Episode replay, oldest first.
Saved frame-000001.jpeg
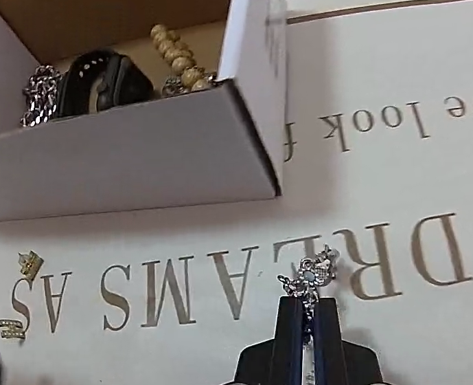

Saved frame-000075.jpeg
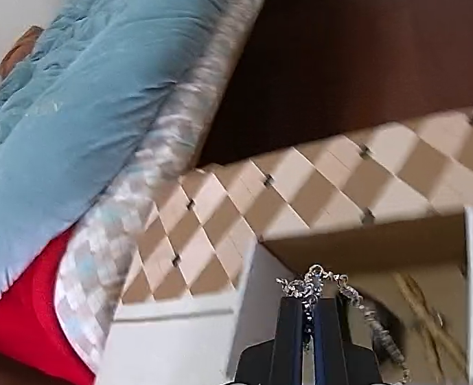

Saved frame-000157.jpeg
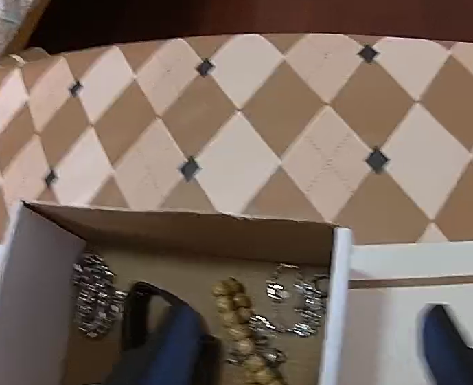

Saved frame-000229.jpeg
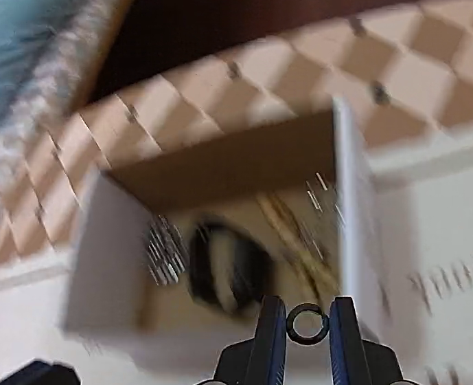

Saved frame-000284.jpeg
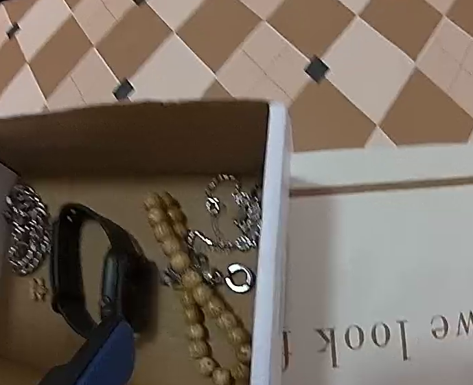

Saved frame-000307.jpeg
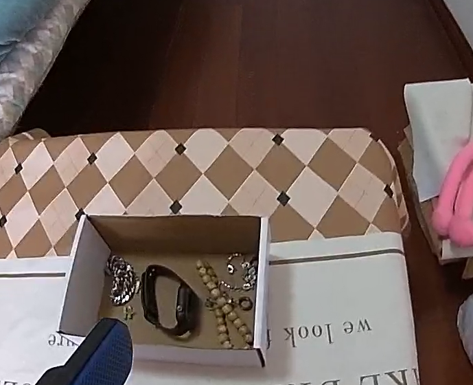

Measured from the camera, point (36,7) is 0.695 m away.
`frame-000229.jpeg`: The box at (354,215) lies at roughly 0.182 m from the camera.
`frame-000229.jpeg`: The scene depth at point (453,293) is 0.205 m.
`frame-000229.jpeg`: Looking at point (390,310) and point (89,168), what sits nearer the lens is point (390,310).
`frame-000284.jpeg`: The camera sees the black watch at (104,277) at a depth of 0.183 m.
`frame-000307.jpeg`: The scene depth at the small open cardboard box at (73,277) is 0.368 m.
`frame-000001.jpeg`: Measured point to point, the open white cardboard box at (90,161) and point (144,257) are 0.050 m apart.
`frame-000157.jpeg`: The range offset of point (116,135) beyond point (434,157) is 0.070 m.
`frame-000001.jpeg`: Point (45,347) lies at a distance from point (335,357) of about 0.146 m.
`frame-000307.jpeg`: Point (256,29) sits 1.410 m from the camera.
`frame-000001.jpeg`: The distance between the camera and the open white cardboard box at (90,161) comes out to 0.150 m.
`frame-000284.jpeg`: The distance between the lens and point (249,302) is 0.200 m.
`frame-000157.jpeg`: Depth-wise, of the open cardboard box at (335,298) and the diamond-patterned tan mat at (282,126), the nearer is the open cardboard box.
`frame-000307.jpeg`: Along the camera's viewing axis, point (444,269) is 0.840 m out.
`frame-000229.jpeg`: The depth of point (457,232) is 0.220 m.
